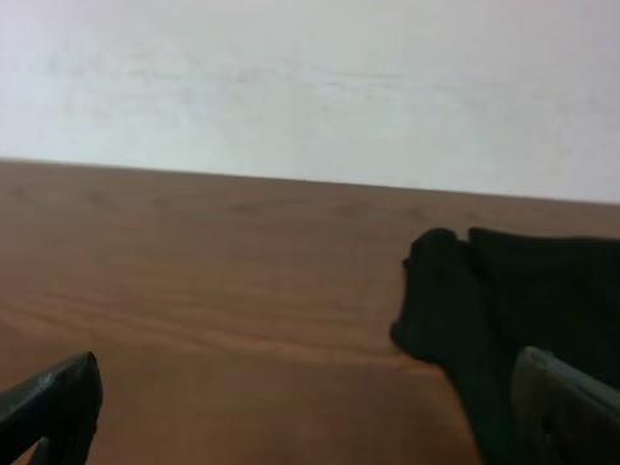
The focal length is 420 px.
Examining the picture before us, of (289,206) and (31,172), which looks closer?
(289,206)

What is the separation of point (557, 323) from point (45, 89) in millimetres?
698

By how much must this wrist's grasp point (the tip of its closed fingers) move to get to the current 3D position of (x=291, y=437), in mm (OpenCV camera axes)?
(-10, 95, 169)

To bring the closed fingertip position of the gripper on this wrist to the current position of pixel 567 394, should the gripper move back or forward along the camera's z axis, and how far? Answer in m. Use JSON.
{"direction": "back", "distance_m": 0.020}

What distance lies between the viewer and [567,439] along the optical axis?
7.5 centimetres

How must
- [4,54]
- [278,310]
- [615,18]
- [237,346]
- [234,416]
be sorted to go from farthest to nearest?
[4,54] → [615,18] → [278,310] → [237,346] → [234,416]

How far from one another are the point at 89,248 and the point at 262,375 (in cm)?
24.9

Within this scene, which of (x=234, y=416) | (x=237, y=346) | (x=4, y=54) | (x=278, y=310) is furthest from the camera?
(x=4, y=54)

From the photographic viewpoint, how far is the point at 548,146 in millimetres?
555

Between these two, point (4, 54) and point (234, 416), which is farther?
point (4, 54)

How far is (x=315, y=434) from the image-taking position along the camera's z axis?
26.6 centimetres

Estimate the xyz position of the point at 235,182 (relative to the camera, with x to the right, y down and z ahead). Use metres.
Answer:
(-0.105, -0.071, 0.594)

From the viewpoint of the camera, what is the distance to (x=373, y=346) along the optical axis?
0.335m

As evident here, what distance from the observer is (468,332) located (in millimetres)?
347

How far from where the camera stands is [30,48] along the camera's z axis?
0.565m

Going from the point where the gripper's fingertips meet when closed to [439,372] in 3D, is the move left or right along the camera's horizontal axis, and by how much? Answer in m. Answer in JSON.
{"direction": "right", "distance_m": 0.099}

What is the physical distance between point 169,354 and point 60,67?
0.478m

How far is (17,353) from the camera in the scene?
30.8 centimetres

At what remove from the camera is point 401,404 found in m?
0.289

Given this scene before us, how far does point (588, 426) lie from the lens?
0.227ft

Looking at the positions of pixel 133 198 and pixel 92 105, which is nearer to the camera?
pixel 133 198

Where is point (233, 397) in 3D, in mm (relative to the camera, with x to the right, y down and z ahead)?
(-53, 113, 287)

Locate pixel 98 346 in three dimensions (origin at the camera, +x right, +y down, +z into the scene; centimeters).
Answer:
(-16.3, 8.8, 31.9)

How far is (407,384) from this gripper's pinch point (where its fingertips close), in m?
0.234

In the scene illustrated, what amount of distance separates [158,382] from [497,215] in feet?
1.473

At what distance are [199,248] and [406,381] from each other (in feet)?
0.821

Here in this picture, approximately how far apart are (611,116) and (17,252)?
2.322 feet
